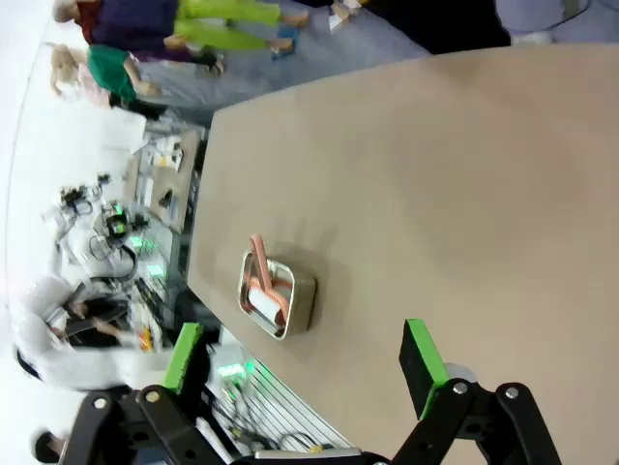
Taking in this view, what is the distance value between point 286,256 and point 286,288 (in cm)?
6.9

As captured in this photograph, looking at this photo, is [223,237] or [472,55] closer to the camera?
[472,55]

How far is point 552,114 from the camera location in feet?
0.99

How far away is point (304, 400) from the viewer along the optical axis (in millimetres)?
596

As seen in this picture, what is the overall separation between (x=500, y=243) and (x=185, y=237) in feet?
5.76

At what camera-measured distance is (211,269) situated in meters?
0.96

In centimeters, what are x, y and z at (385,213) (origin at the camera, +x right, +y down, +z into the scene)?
(10.7, -3.5, 49.0)

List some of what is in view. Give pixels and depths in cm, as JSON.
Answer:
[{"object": "table", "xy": [435, 165], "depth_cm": 42.7}, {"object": "pan", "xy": [276, 295], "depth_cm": 60.9}]

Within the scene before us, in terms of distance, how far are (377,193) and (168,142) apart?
206.8cm

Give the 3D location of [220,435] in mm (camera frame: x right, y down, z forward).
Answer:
(-339, 742, 1152)

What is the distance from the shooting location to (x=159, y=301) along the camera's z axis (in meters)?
1.91

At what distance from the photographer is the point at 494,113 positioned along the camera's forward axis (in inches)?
14.20

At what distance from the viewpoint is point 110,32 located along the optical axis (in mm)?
1591

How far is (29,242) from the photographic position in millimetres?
3031

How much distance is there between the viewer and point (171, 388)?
96mm

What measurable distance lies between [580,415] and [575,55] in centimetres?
38.4

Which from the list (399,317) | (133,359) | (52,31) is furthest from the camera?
(52,31)

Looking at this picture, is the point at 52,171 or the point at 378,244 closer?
the point at 378,244
